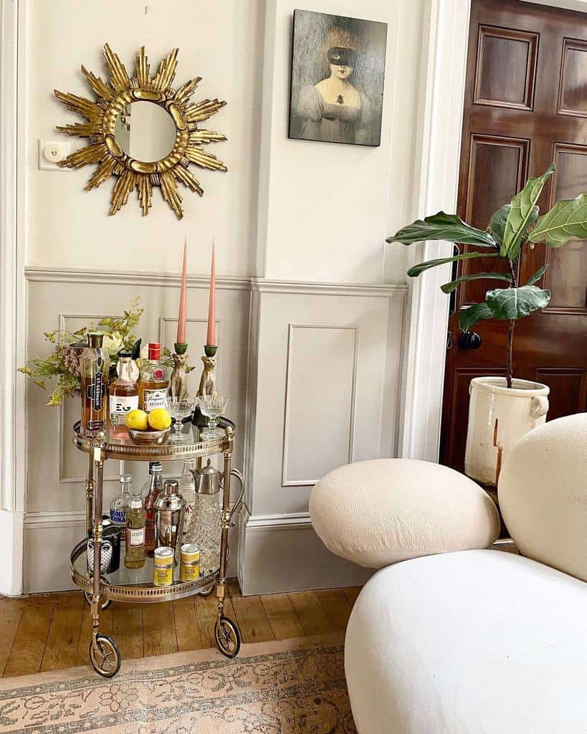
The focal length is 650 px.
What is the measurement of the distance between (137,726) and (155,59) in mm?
1955

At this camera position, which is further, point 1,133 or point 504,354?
point 504,354

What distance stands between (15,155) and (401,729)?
1.88 m

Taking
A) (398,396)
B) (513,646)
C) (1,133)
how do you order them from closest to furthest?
(513,646)
(1,133)
(398,396)

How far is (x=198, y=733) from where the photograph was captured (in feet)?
5.19

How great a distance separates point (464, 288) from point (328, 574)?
1220 mm

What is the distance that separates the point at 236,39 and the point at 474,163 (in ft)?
3.32

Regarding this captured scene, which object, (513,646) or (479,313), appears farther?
(479,313)

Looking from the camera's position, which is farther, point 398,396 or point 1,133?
point 398,396

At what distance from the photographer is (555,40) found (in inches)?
100

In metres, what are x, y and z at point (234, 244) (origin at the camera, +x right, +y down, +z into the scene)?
(-0.21, -0.43, 2.26)

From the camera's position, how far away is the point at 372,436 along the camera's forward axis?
2387 mm

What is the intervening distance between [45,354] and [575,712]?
5.83 ft

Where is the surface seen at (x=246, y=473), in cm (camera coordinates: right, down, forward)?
(-17, 39, 235)

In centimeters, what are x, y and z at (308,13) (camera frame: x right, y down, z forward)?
(5, -114, 210)

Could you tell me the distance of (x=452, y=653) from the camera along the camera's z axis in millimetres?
1218

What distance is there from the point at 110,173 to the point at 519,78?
162 cm

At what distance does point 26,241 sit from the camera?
206 centimetres

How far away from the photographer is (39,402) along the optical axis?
85.5 inches

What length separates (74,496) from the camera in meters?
2.22

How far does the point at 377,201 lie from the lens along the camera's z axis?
227 cm

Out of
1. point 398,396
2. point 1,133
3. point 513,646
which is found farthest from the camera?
point 398,396

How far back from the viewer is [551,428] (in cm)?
168
